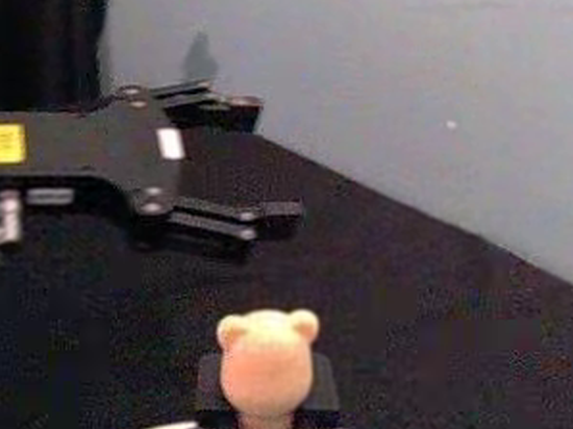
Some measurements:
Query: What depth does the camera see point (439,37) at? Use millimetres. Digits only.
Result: 564
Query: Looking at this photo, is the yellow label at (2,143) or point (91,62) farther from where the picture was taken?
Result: point (91,62)
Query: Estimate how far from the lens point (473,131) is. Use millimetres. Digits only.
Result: 563
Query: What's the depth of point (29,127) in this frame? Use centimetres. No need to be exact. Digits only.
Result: 33
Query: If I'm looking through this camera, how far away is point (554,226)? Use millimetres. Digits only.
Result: 532
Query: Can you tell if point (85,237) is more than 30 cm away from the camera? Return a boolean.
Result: true
